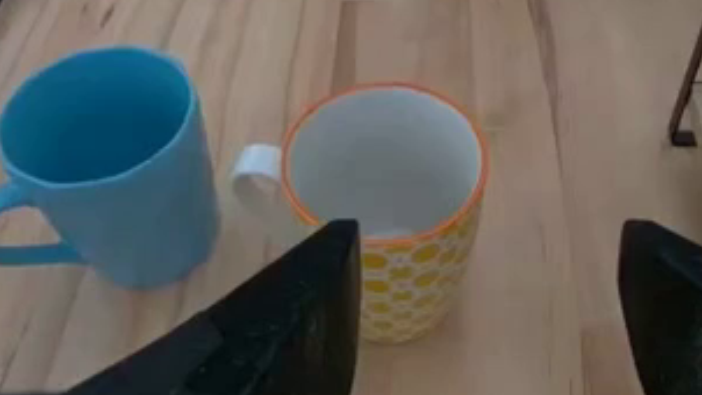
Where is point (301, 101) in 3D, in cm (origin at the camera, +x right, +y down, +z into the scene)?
(-3.1, -6.2, 48.2)

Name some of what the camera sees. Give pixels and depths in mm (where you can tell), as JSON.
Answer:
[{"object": "blue mug", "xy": [108, 173]}, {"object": "yellow-patterned mug", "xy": [387, 203], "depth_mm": 342}]

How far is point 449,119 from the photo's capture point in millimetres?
321

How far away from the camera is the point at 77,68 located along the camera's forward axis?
0.375m

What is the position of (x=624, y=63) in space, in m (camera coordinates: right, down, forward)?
(0.182, -0.088, 0.478)

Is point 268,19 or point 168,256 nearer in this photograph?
point 168,256

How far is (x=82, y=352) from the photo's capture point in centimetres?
39.0

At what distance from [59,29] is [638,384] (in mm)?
443

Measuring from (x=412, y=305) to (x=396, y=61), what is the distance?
213 millimetres

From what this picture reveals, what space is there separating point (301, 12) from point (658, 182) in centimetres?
27.3

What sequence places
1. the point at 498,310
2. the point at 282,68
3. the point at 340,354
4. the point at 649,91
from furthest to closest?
the point at 282,68 > the point at 649,91 > the point at 498,310 > the point at 340,354

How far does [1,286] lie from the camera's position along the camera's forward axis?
0.418 meters

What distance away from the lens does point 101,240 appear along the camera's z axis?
36.3 cm

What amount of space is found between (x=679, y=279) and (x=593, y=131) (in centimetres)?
38.2

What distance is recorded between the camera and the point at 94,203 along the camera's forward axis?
0.337 meters

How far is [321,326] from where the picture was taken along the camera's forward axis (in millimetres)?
82

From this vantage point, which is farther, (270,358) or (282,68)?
(282,68)

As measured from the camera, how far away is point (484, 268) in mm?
395
